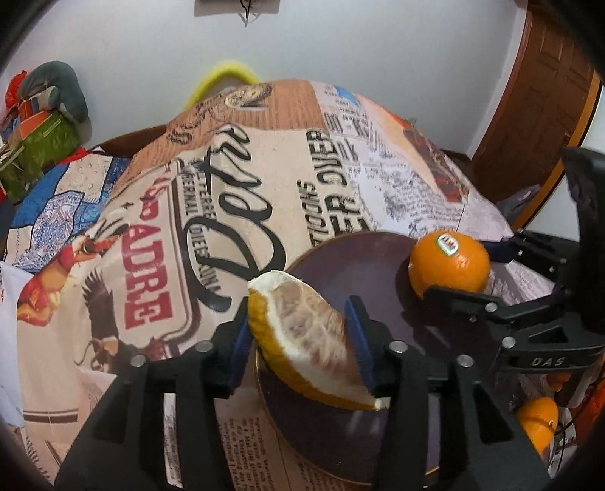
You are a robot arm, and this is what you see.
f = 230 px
1. The peeled wedge at (306, 336) or the plate at (382, 256): which one is farther away from the camera?
the plate
2. Is pixel (296, 354) further away from the camera than pixel (214, 59)?
nope
3. For this image, determine the depth of pixel (337, 47). (Unit: cm) No need to be exact.
92 centimeters
4. Estimate the camera's range to pixel (378, 247). (Unit: cm) No need to be exact.
19 centimeters
5. Which object, pixel (382, 374) or pixel (249, 73), has more distance to the camera?
pixel (249, 73)
6. How much is the distance from the plate at (382, 256) to the peeled wedge at (306, 336)? (Unit: cm) No need to be exact.
11 centimeters
7. Now find how far pixel (378, 247) is from pixel (214, 59). (Unit: cm) No need to be exact.
124 centimeters
